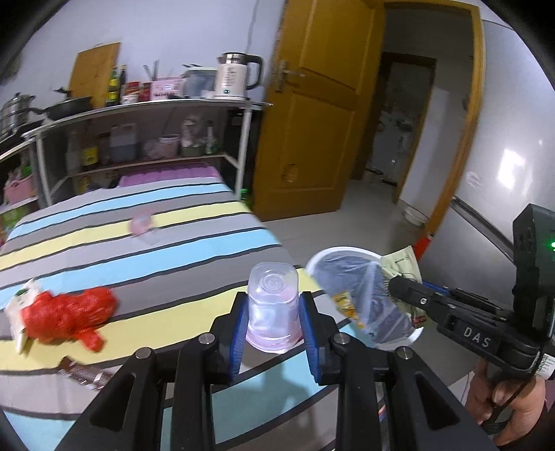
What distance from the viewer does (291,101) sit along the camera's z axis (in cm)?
96.1

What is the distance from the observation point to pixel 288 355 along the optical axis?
186 mm

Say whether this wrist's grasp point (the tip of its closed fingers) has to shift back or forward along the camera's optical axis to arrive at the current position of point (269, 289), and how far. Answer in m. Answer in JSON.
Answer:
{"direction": "back", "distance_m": 0.023}

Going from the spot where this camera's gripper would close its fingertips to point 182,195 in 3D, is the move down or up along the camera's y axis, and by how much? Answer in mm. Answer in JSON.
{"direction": "up", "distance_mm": 134}

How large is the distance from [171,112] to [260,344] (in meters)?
1.37

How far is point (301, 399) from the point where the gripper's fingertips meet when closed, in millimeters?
108

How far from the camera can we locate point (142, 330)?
173mm

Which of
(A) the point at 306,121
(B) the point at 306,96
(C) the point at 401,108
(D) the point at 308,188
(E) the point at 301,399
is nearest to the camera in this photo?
(E) the point at 301,399

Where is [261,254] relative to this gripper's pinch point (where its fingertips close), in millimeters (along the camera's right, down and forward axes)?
(-20, -18, 174)

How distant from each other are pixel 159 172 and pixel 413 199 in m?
2.56

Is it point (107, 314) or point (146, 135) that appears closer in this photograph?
point (107, 314)

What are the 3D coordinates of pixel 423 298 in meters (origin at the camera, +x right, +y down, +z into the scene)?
(0.108, 0.041, 0.125)

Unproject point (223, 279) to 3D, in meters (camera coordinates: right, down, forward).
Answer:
(-0.063, 0.045, 0.254)

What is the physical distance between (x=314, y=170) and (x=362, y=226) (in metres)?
0.64

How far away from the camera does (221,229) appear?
33.8cm

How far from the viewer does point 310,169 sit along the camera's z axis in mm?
1322

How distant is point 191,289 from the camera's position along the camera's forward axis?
9.07 inches

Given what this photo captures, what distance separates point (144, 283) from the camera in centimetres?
22.0

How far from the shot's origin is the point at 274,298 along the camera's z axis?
0.344ft

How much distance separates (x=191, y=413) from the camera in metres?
0.04

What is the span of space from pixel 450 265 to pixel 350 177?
2450 mm

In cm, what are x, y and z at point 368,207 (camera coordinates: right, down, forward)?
(95.3, -35.6, 200.7)

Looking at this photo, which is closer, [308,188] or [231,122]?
[231,122]

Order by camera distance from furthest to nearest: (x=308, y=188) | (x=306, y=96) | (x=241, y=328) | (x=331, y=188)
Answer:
(x=331, y=188) > (x=308, y=188) > (x=306, y=96) > (x=241, y=328)

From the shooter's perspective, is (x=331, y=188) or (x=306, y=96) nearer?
(x=306, y=96)

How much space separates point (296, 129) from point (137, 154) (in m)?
0.91

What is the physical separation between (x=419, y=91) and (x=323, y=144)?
2.49 metres
